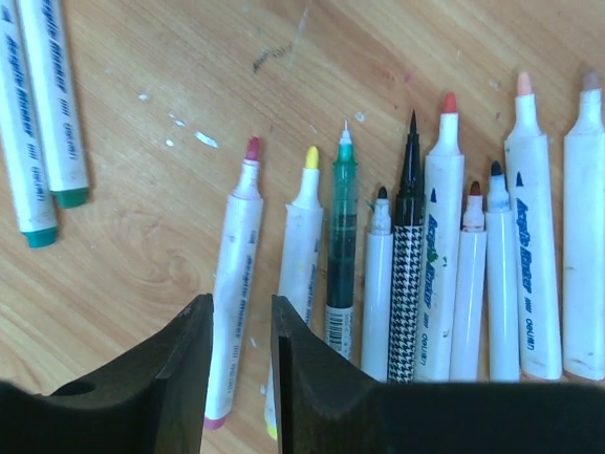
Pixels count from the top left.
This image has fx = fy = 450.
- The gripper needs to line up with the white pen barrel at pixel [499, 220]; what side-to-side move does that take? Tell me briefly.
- Approximately 8.7 cm right.
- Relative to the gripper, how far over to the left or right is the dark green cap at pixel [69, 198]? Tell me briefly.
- 6.2 cm left, approximately.
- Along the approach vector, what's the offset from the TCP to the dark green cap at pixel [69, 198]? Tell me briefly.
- Still 3.5 cm.
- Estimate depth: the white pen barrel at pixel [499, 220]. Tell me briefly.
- 15.2 cm, roughly.
